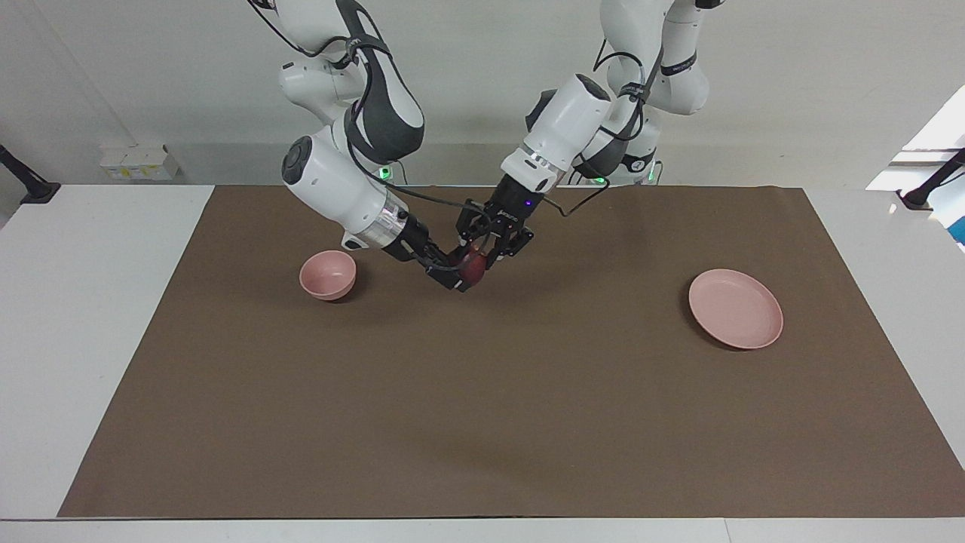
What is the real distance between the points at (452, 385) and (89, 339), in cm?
76.1
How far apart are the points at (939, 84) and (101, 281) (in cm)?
275.4
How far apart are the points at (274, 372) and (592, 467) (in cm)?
63.6
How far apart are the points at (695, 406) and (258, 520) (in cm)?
80.8
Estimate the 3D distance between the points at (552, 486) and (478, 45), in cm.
139.7
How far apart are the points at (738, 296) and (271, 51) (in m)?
1.63
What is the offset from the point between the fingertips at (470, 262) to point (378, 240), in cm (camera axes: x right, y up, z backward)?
-13.3, 3.0, 13.0
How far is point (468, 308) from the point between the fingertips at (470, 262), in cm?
21.8
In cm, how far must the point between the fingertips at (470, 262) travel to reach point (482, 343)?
22.2
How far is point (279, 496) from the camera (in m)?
0.79
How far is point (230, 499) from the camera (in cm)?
78.9
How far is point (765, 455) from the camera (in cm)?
84.1
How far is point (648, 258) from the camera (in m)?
1.10
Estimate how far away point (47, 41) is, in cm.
152.0
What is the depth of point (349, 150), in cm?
66.1
